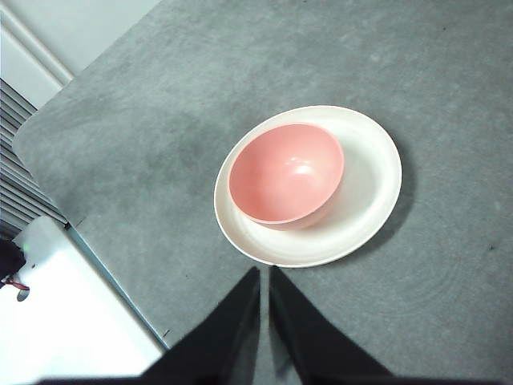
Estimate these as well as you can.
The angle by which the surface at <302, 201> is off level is 8°.
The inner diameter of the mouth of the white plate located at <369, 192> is 193 mm.
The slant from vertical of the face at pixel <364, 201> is 87°.
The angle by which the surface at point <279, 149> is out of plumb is 28°.
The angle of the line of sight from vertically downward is 38°.
